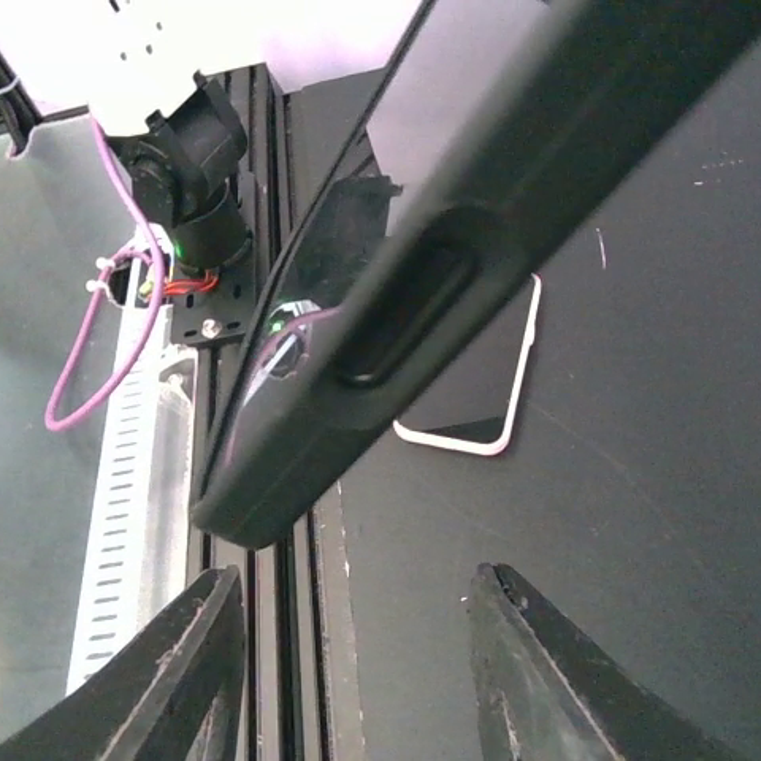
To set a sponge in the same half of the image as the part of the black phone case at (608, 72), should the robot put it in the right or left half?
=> right
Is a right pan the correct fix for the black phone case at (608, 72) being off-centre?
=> yes
